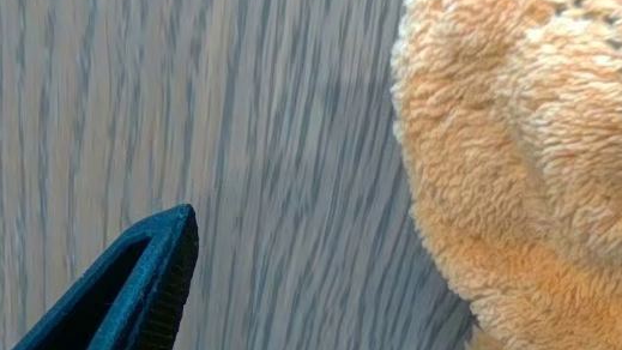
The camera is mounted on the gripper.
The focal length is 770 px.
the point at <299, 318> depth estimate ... 191 mm
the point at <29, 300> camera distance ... 217 mm
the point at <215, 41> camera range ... 178 mm
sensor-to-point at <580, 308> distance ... 120 mm
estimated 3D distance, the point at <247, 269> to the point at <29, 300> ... 66 mm
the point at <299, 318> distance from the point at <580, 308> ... 86 mm
